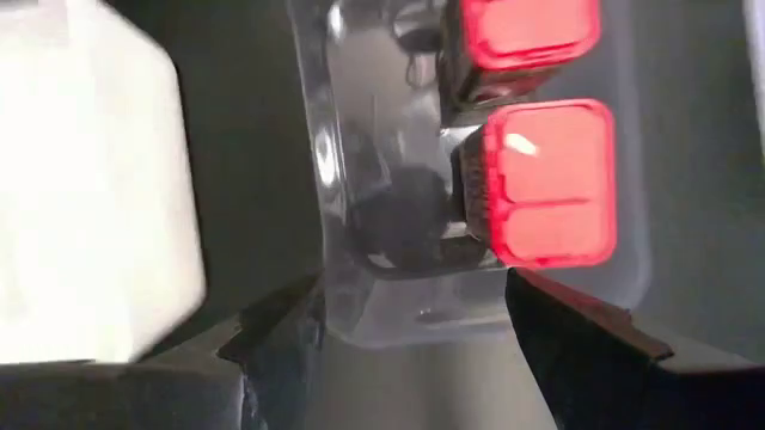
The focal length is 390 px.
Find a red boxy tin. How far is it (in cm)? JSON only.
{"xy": [538, 155], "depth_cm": 15.0}
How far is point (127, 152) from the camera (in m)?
0.181
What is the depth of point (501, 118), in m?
0.150
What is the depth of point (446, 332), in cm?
25.0
